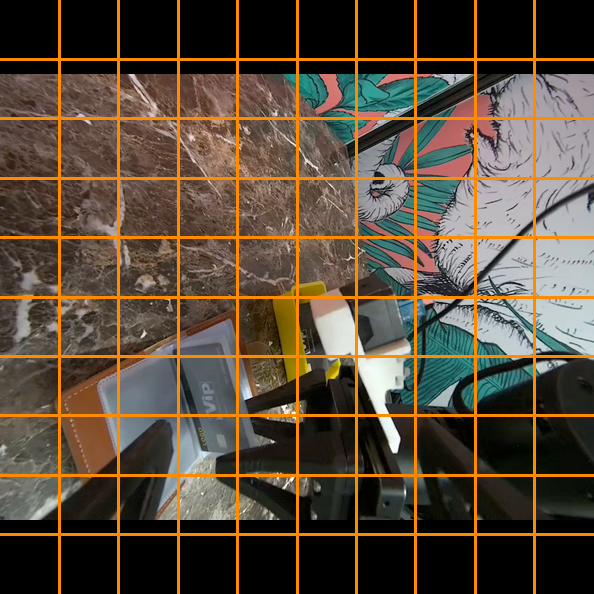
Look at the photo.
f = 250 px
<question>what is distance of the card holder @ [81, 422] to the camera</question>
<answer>146 millimeters</answer>
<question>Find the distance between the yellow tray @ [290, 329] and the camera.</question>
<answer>315 millimeters</answer>
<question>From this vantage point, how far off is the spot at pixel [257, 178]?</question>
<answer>350 millimeters</answer>
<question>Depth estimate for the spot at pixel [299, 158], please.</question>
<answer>467 millimeters</answer>
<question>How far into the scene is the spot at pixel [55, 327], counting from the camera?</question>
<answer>155 millimeters</answer>
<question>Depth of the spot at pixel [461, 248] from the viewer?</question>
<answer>664 millimeters</answer>
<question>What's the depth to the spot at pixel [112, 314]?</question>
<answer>181 millimeters</answer>
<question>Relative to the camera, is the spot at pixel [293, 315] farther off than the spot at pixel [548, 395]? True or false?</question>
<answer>true</answer>
